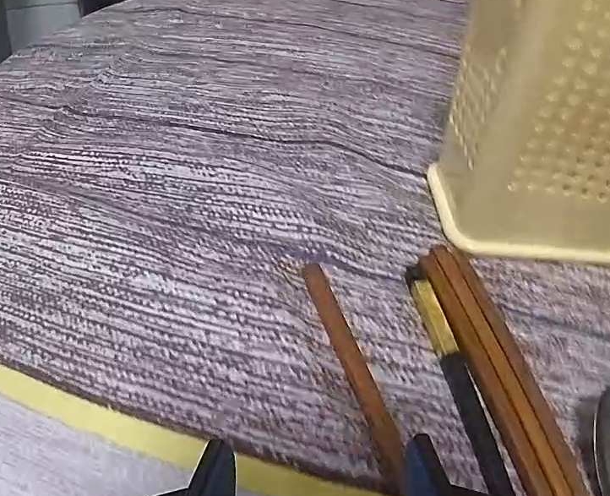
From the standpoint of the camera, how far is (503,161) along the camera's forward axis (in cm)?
18.2

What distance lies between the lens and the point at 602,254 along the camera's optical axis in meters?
0.216

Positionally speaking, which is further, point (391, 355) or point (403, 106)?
point (403, 106)

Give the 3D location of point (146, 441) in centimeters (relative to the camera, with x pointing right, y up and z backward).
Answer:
(-4.9, -5.8, -14.5)

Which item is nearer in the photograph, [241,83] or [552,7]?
[552,7]

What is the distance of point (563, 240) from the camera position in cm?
21.1

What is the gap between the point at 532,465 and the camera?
14.3 cm

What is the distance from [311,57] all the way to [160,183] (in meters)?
0.159

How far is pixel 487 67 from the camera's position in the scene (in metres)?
0.176

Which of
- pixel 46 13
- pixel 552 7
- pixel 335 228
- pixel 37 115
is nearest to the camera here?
pixel 552 7

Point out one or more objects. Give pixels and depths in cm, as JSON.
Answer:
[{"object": "single brown chopstick", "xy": [348, 358], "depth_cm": 17.1}, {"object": "striped tablecloth", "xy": [150, 191], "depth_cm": 22.6}]

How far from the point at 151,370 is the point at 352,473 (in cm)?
7.3

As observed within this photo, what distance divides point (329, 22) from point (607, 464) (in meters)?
0.362

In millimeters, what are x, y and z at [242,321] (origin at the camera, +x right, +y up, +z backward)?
(-22, -25, -179)

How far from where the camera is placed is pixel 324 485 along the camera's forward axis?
0.140m

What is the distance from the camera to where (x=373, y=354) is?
174 mm

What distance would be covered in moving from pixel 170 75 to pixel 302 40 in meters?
0.103

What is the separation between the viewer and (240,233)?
21.1 cm
